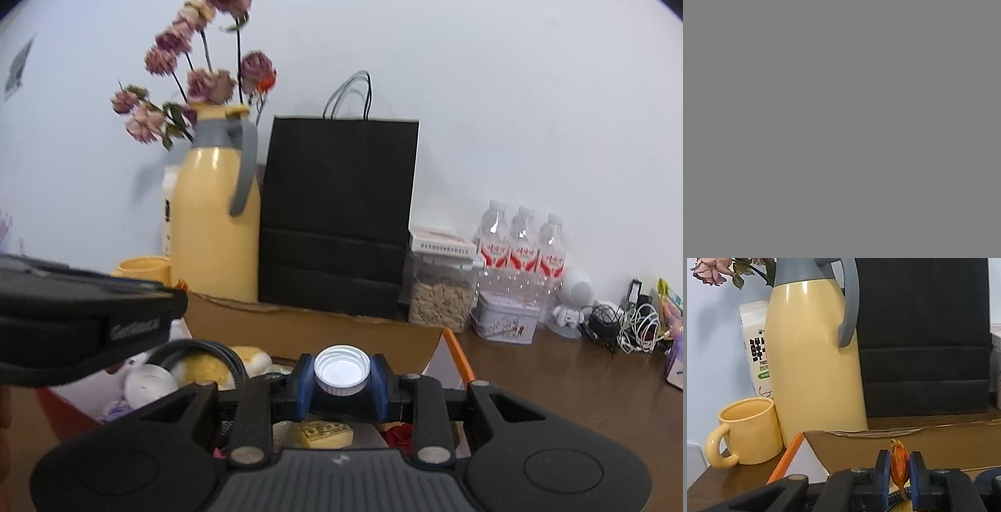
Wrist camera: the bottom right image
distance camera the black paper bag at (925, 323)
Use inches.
around 18.3 in
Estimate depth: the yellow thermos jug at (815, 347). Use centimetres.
around 36.9 cm
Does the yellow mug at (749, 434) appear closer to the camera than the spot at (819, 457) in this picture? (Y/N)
N
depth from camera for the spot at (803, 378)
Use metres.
around 0.381 m
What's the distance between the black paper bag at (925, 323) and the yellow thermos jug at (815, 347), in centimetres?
around 20.7 cm
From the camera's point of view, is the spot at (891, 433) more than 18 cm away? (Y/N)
Y
